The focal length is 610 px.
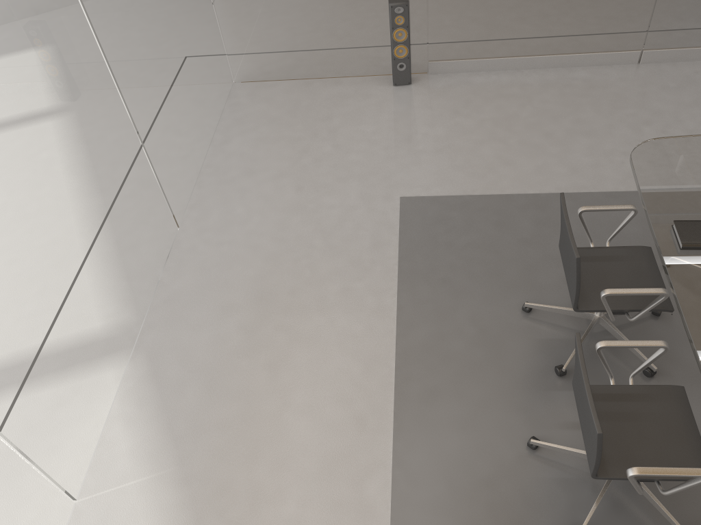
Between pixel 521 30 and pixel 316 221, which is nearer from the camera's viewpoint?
pixel 316 221

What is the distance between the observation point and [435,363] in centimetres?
324

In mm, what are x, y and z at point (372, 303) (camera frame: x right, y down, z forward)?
(127, 243, 3563)

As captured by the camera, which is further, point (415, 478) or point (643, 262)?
point (643, 262)

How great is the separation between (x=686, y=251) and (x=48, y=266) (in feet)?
9.29

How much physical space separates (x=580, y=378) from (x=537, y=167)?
2.27 metres

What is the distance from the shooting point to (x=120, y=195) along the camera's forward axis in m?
3.38

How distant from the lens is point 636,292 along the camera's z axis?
2.63 metres

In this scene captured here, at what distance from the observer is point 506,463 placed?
2837 millimetres

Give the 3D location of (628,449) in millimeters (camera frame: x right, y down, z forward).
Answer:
(1097, 738, 2393)

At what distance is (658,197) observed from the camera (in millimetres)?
2902

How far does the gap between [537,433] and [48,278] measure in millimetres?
2384

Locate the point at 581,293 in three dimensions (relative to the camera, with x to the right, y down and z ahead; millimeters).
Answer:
(1115, 150, 2928)

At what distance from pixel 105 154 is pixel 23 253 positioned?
854 mm

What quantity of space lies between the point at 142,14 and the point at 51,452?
2531 mm

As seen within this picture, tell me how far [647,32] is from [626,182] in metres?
1.59

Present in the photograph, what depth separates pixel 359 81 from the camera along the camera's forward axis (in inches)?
206

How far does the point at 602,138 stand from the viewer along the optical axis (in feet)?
14.4

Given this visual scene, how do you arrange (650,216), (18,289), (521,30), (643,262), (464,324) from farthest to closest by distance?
(521,30) > (464,324) > (643,262) > (650,216) > (18,289)

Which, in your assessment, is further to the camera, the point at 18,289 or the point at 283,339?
the point at 283,339

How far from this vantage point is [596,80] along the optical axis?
4879 millimetres

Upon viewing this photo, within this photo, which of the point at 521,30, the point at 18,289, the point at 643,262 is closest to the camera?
the point at 18,289

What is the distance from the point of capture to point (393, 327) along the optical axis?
11.3ft
